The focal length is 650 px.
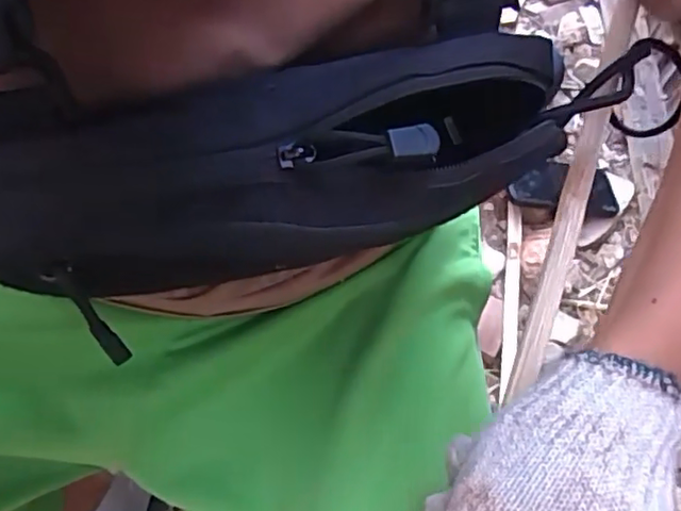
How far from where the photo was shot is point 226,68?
0.260 metres

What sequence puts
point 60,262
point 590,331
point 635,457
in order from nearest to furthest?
point 60,262
point 635,457
point 590,331

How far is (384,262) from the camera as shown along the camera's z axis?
0.423 m

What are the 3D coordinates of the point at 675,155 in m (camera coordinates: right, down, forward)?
(0.173, -0.051, 0.335)

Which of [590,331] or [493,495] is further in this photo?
[590,331]

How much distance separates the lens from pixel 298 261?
0.250 metres

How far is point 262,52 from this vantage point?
0.259 meters

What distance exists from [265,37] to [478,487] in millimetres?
192

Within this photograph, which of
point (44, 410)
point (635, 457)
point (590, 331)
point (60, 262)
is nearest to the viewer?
point (60, 262)

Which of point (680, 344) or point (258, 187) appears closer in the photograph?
point (258, 187)

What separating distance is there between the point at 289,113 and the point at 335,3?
0.173 feet

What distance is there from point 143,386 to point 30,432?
65 millimetres

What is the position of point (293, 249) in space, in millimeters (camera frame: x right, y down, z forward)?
(-18, -2, 241)

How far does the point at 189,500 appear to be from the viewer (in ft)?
1.254

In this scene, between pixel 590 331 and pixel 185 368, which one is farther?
pixel 590 331

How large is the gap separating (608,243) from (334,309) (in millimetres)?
625

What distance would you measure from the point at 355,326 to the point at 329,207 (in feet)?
0.601

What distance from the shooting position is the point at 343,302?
0.412 meters

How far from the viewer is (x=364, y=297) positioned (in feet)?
1.345

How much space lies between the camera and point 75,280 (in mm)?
218

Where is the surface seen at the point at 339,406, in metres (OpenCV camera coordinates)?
(-0.001, 0.085, 0.369)

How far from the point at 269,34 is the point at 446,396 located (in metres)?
0.227

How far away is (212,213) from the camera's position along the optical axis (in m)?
0.223
